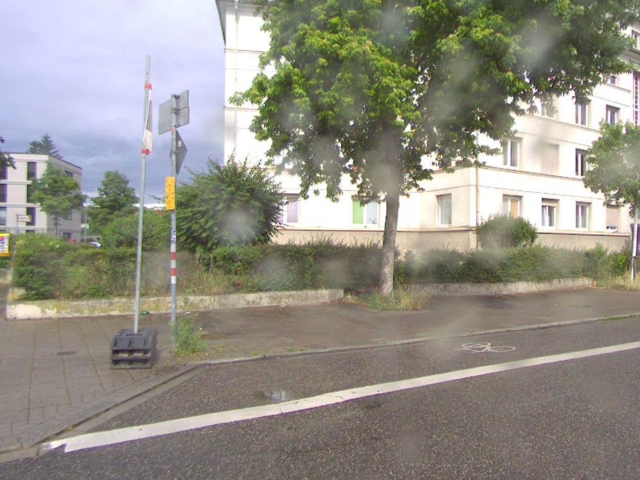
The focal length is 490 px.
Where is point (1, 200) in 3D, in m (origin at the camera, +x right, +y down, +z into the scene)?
(-41.55, -5.06, 65.83)

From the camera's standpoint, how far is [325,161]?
1093 cm

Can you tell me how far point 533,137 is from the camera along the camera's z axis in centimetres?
2614

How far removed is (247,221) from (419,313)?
6.55 metres

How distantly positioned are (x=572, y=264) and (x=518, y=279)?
2856 mm

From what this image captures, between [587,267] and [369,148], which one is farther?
[587,267]

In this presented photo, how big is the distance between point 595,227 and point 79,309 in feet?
96.1

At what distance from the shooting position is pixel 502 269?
47.8 ft

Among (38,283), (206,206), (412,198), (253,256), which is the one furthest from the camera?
(412,198)

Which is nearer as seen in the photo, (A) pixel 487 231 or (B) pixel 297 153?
(B) pixel 297 153

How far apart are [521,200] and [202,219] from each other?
724 inches

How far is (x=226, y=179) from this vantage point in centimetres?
1450

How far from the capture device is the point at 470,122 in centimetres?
931

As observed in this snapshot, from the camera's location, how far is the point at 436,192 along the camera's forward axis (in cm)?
2580

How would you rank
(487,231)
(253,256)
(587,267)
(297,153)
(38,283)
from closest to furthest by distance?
(38,283)
(253,256)
(297,153)
(587,267)
(487,231)

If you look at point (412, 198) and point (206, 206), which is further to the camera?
point (412, 198)

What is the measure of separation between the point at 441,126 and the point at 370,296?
4051 mm

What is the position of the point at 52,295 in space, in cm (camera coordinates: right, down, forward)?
(-474, 95, 890)

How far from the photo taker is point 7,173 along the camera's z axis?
65.9m

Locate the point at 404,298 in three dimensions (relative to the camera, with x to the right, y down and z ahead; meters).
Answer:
(1.96, 1.30, 11.11)

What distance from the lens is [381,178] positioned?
478 inches

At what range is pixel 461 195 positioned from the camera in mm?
23941

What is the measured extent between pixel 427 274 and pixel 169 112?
873 centimetres
